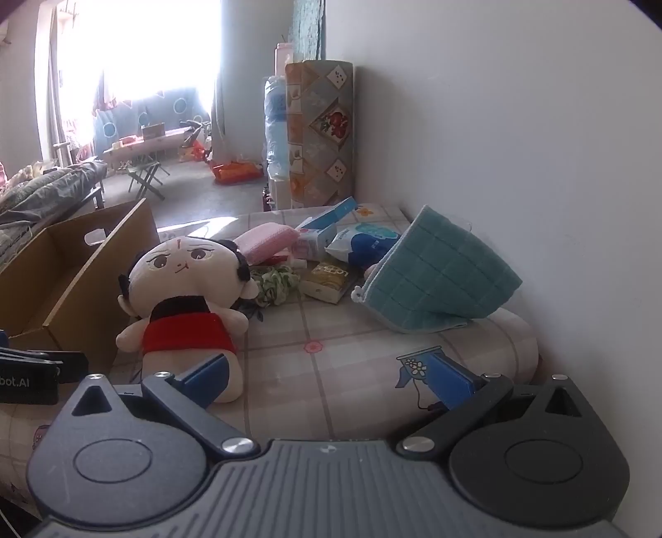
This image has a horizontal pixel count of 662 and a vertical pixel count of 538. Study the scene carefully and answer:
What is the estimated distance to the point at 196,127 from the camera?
2.94 meters

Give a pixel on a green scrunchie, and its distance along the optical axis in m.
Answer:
(275, 282), 0.385 m

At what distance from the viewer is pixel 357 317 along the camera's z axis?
1.235ft

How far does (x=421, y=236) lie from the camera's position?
0.32 metres

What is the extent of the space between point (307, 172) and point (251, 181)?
5.392ft

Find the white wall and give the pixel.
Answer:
[517, 145]

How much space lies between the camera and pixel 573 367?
26.3cm

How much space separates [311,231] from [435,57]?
399mm

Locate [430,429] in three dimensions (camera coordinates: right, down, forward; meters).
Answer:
(0.023, 0.033, 0.061)

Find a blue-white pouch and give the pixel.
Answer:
(364,244)

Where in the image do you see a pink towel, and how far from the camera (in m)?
(265, 244), 0.417 m

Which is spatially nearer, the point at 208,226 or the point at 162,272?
the point at 162,272

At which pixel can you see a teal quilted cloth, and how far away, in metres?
(439, 282), 0.315 metres

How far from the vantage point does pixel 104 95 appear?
95.13 inches

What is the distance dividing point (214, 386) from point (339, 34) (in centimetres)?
125.1

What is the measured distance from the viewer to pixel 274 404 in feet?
0.85

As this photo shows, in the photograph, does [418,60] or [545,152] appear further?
[418,60]

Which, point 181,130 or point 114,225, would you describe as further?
point 181,130

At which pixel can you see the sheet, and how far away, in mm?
(352, 373), 291 mm

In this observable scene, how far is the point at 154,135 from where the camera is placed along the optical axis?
2.16 metres

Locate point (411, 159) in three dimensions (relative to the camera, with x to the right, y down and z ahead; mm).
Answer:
(172, -261, 600)

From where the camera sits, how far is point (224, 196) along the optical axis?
206.5cm

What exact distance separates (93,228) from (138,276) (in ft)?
1.15
